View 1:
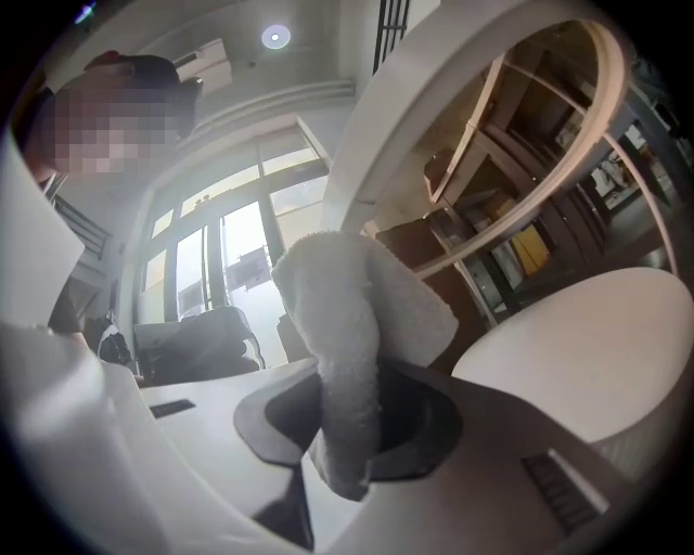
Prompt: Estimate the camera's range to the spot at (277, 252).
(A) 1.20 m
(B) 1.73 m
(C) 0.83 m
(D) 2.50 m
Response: (B) 1.73 m

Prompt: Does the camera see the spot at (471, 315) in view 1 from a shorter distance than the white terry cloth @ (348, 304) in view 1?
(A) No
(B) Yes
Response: (A) No

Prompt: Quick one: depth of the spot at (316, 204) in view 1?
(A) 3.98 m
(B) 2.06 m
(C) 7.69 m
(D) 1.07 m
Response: (B) 2.06 m

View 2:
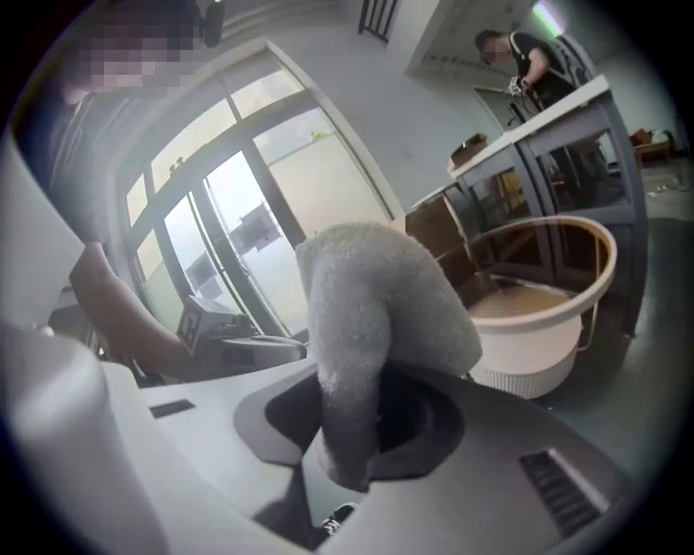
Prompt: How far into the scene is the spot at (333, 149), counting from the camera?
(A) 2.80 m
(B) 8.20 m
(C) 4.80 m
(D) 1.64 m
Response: (D) 1.64 m

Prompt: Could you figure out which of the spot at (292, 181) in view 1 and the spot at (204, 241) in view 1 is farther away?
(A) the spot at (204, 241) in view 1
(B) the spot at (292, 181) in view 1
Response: (B) the spot at (292, 181) in view 1

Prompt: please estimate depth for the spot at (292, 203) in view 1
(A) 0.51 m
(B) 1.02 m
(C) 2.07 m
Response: (C) 2.07 m

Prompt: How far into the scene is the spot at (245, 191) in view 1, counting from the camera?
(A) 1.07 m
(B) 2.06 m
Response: (B) 2.06 m

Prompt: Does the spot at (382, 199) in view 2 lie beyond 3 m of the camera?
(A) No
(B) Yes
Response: (A) No

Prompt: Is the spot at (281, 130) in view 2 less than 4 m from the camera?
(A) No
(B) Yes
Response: (B) Yes

